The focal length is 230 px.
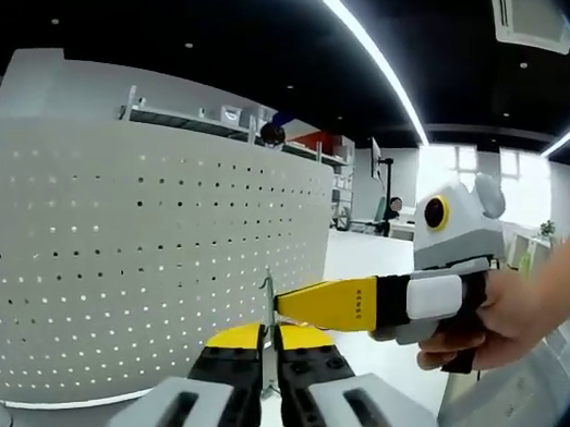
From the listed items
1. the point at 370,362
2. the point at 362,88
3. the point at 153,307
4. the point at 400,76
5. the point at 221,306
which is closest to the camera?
the point at 153,307

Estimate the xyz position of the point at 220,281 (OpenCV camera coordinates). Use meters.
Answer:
(-0.091, 0.098, 0.311)

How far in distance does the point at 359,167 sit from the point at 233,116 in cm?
366.7

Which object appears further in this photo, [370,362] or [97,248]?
[370,362]

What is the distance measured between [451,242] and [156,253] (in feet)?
0.948

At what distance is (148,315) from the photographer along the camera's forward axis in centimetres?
22.9

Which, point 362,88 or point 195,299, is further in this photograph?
point 362,88

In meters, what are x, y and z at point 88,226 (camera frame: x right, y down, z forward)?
(-0.199, 0.013, 0.172)

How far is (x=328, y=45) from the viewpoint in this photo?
213.2 centimetres

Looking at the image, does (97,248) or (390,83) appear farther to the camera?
(390,83)

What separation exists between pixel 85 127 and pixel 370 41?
7.865 feet

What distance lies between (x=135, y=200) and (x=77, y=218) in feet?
0.231

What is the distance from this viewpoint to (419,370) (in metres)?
0.308

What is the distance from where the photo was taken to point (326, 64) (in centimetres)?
255.5

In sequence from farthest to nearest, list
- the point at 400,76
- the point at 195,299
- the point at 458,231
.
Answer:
the point at 400,76 > the point at 195,299 > the point at 458,231

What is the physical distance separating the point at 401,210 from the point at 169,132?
4202mm

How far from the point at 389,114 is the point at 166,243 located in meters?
4.704

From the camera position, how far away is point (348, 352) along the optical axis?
0.395 m

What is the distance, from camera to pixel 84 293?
167 mm

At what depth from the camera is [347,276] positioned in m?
0.870

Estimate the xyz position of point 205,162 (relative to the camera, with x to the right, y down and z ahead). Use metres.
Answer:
(-0.100, -0.064, 0.274)

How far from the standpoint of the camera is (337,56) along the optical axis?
7.671ft

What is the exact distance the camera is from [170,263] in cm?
25.1
